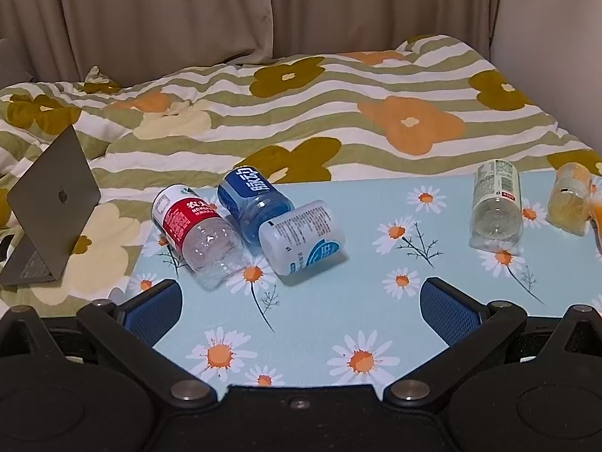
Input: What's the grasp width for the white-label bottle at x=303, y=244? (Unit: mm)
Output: ~79 mm
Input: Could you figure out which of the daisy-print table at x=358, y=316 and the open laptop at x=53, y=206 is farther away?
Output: the open laptop
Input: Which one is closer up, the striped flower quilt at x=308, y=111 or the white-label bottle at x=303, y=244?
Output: the white-label bottle
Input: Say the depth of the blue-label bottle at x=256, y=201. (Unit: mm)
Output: ~391 mm
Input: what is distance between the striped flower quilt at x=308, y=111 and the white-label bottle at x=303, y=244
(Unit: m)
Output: ~0.673 m
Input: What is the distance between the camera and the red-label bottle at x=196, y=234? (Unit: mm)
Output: ~362 mm
